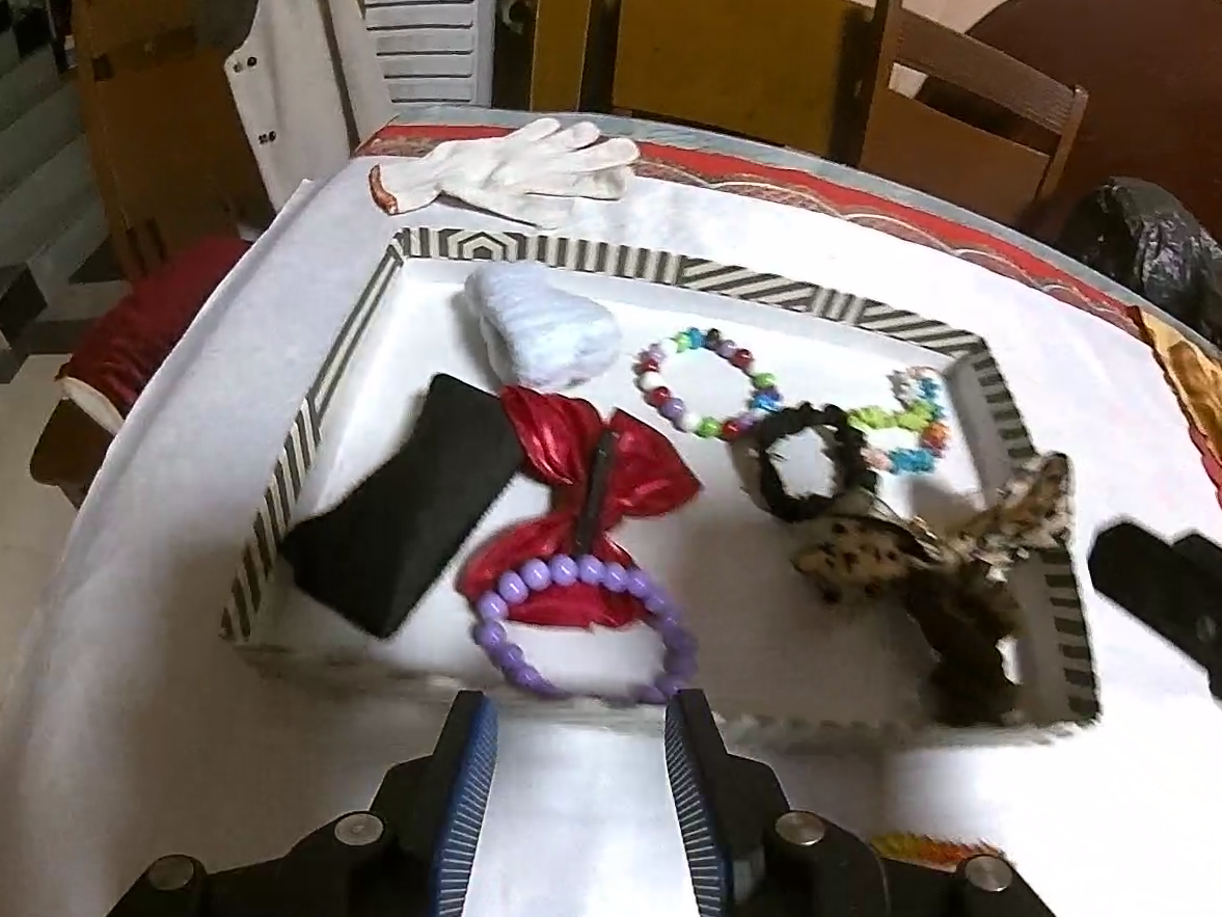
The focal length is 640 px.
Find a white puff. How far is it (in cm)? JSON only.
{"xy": [540, 324], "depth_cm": 24.8}
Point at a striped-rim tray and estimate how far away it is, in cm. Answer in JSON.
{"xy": [332, 387], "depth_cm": 24.6}
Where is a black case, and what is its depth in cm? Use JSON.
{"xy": [406, 512], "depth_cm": 21.4}
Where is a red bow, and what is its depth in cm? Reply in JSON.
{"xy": [573, 482], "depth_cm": 24.4}
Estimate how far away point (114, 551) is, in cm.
22.4
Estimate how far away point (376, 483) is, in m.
0.22
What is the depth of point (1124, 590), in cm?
10.4
